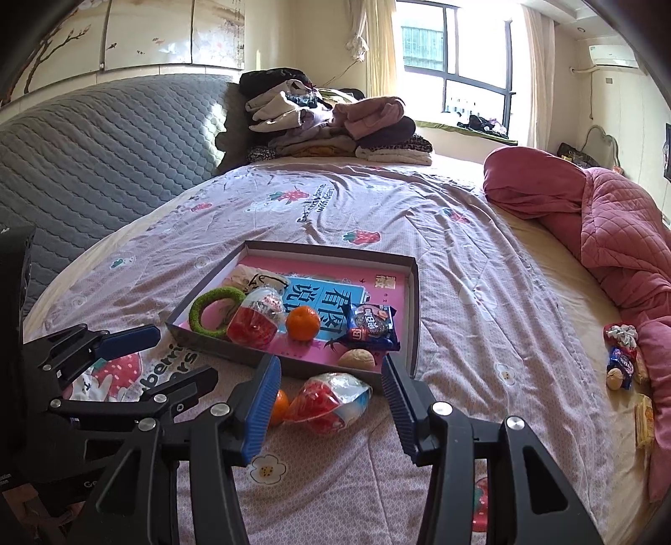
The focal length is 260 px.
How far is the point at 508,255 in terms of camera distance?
42.0cm

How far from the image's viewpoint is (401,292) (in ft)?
1.182

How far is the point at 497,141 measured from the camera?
1.993 metres

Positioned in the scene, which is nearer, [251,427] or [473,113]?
[251,427]

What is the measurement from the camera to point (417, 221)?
54.9 cm

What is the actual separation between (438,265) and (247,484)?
418 mm

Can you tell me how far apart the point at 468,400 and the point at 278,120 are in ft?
4.548

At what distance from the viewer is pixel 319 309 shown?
0.338m

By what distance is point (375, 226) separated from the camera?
0.534m

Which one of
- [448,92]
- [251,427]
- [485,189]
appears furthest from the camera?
[448,92]

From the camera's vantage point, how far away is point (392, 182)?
0.757 meters

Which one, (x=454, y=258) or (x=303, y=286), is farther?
(x=454, y=258)

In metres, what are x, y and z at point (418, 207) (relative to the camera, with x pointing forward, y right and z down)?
(0.600, 0.215, -0.216)

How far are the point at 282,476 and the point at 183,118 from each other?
1.242 meters

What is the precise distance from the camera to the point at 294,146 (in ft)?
3.948

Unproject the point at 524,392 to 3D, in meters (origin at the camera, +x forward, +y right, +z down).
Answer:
(0.217, 0.218, 0.112)

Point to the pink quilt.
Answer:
(620, 218)

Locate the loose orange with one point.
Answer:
(279, 406)

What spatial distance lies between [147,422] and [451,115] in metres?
3.337
